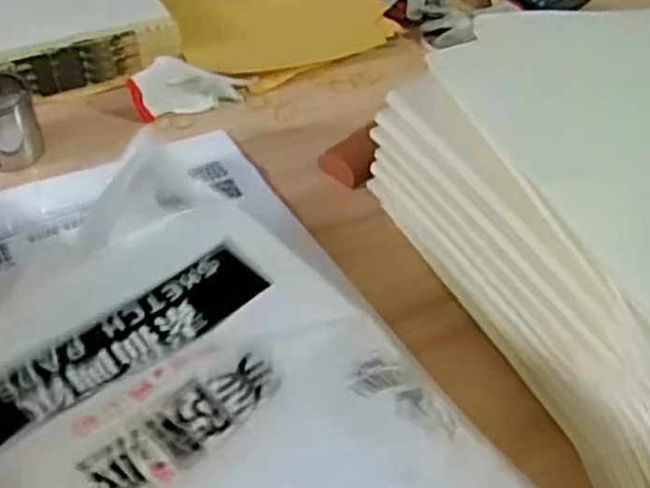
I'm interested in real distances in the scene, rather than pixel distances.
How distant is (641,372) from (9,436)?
464 mm

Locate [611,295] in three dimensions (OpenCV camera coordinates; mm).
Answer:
(224, 40, 571)

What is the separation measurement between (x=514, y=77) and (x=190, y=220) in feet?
1.313

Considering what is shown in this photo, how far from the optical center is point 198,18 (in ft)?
3.882

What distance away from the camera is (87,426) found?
0.516m

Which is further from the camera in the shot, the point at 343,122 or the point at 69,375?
the point at 343,122

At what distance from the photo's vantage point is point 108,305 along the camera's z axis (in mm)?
612

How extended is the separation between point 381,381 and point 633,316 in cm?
20.7

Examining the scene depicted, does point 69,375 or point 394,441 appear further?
point 69,375

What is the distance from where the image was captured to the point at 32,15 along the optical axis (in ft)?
3.463

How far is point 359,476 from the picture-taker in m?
0.413

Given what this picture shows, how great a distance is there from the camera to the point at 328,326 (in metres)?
0.554

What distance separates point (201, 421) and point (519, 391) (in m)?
0.353

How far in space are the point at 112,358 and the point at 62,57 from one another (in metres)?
0.570

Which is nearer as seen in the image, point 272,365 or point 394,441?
point 394,441

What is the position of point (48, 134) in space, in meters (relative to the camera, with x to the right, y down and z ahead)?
(-0.367, -0.145, 0.973)

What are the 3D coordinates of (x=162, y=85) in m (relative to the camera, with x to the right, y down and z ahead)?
(-0.217, -0.212, 0.983)

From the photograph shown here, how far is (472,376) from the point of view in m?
0.755

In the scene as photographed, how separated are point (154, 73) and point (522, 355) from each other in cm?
59.7

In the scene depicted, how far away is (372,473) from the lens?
0.410m

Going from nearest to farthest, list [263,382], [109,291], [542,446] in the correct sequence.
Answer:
[263,382] < [109,291] < [542,446]

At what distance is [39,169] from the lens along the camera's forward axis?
946 millimetres

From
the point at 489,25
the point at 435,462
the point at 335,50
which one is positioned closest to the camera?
the point at 435,462
